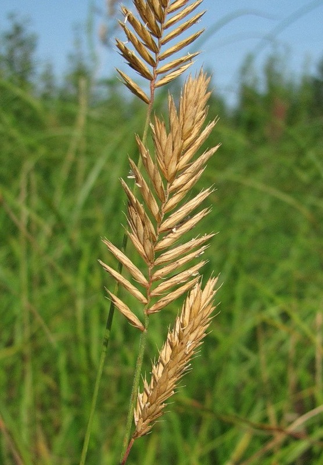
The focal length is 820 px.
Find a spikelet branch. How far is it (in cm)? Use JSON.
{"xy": [168, 206], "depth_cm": 20.1}
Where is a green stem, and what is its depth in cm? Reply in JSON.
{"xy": [134, 393], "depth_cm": 19.2}
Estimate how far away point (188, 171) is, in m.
0.201
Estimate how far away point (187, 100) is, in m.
0.200
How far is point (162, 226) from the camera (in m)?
0.202
